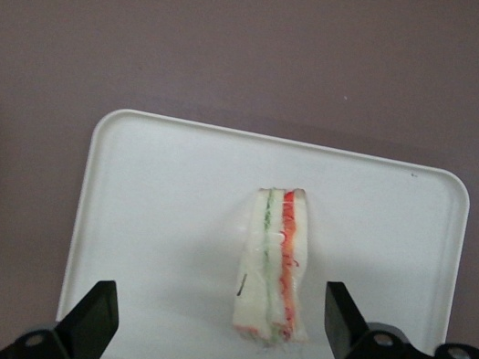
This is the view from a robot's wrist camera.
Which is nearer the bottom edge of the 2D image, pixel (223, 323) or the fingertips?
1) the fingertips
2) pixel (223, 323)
2
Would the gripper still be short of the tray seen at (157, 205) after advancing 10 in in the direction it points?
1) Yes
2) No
2
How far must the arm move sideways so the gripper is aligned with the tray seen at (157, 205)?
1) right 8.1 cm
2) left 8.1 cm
2
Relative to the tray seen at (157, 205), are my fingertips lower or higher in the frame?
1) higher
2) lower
2
